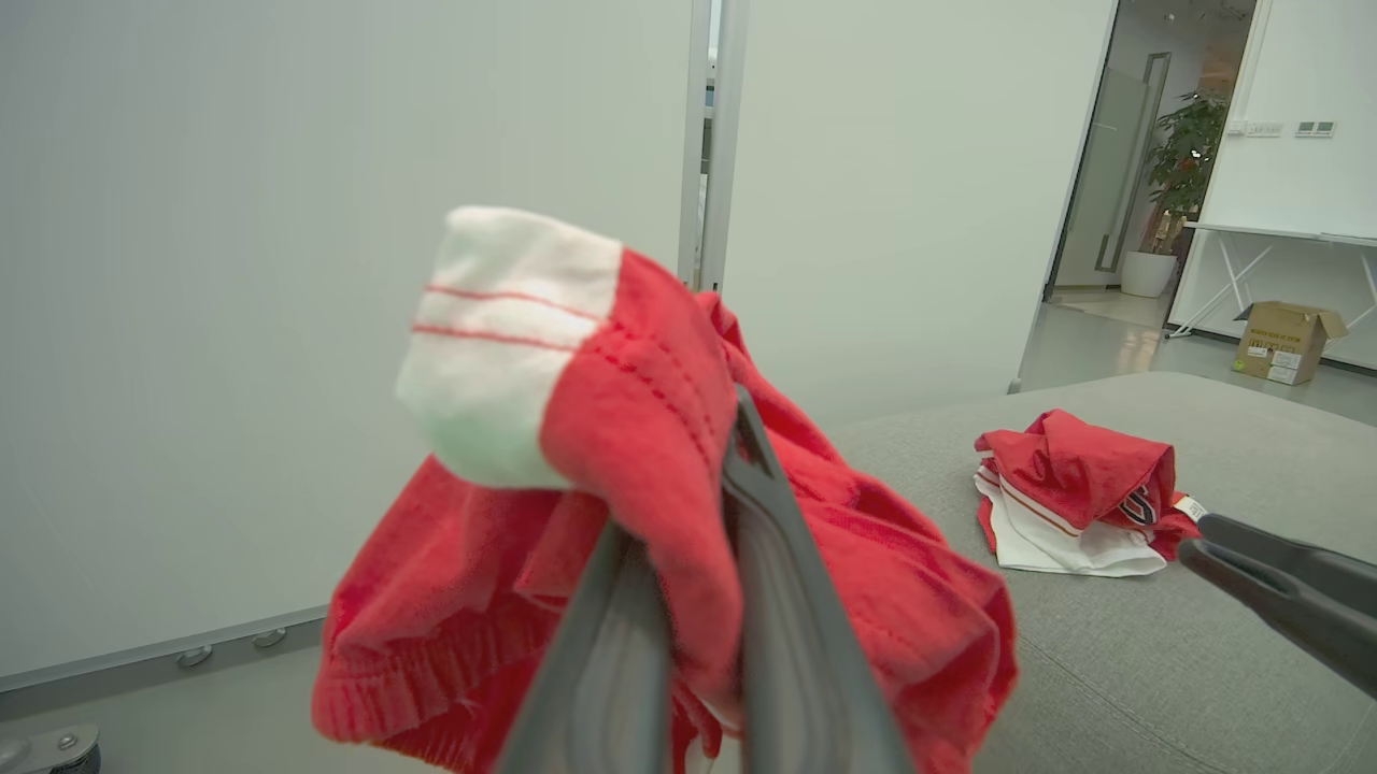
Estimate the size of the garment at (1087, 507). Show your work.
Real size ≈ 12.5 cm
Opposite edges: (1087, 424), (1087, 574)
Apparent size = 574 − 424 = 150 px
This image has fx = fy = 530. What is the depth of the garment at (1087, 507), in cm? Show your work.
Depth = focal length × real size ÷ apparent size = 530 × 12.5 ÷ 150 = 44.2 cm
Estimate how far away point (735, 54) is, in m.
0.735
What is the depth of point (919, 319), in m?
1.109
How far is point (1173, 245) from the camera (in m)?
4.148
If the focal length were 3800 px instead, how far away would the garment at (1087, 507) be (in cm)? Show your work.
Depth = focal length × real size ÷ apparent size = 3800 × 12.5 ÷ 150 = 316.7 cm
